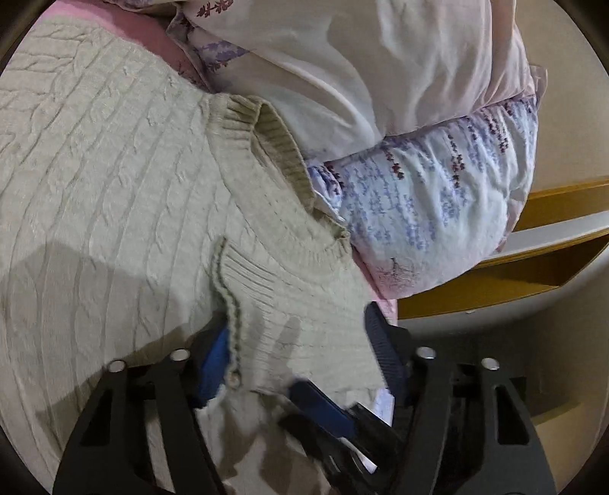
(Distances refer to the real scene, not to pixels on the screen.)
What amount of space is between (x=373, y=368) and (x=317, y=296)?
18.7cm

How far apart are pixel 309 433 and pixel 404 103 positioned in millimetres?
225

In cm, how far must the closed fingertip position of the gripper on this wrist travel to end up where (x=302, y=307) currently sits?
6.1

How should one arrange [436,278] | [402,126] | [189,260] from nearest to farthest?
[189,260] < [402,126] < [436,278]

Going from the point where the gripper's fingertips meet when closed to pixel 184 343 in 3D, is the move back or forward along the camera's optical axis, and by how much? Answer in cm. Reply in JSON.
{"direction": "back", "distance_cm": 3.7}

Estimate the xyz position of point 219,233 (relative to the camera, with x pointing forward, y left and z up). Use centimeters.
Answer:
(12.5, 4.7, 0.8)

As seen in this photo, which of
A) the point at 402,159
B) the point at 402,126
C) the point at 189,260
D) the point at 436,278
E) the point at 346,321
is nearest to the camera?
the point at 189,260

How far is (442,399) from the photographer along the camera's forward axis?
0.051 m

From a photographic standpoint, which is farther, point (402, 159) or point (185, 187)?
point (402, 159)

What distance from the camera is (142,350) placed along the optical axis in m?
0.073

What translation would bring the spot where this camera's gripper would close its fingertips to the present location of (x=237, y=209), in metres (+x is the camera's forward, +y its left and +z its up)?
(0.010, 0.041, 0.059)

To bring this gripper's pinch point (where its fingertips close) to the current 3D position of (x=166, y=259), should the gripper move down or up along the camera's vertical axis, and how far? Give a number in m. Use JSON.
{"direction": "up", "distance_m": 0.030}

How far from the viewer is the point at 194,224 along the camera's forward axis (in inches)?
4.34

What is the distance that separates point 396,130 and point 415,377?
21.2cm

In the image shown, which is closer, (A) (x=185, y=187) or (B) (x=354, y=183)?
(A) (x=185, y=187)

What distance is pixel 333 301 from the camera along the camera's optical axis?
24.4cm

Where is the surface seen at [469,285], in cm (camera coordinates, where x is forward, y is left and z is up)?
(143.1, -124.7, -27.8)

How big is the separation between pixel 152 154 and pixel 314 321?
17.7cm

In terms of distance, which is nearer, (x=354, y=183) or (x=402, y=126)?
(x=402, y=126)

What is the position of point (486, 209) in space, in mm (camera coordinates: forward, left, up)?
(271, -274, 58)

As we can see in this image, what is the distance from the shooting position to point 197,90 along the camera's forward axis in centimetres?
11.1

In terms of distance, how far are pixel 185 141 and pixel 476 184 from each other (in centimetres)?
32.1

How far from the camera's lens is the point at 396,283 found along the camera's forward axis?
0.391m

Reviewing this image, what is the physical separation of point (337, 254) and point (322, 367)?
0.129 metres

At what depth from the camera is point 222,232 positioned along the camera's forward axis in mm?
127

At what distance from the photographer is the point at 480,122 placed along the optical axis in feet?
0.650

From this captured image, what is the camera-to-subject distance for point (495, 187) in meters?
0.249
